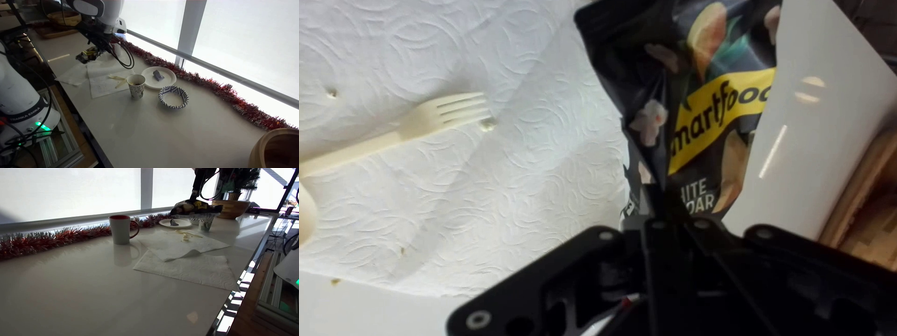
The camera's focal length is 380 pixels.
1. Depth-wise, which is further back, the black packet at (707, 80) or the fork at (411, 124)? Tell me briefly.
That would be the fork.
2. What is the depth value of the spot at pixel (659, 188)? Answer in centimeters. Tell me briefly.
I'd estimate 15.9 cm.
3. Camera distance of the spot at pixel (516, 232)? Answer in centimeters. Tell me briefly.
It's about 35.9 cm away.
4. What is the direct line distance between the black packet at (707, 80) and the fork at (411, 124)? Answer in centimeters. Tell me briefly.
Around 20.6 cm.
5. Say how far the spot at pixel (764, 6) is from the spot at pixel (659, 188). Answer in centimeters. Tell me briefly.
About 8.1 cm.
